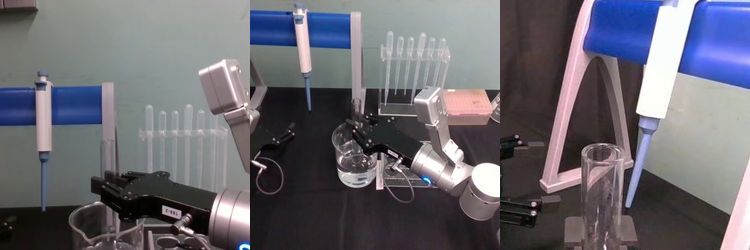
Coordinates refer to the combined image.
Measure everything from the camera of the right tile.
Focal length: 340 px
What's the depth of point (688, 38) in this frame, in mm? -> Estimated at 334 millimetres.
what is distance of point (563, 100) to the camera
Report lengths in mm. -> Its depth is about 476 millimetres.
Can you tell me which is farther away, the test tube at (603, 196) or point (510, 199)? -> Point (510, 199) is farther.
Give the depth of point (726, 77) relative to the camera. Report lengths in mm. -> 308 millimetres or so.
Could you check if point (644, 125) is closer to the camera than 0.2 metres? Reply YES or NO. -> NO
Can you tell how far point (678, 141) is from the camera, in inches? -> 37.4 inches, roughly.
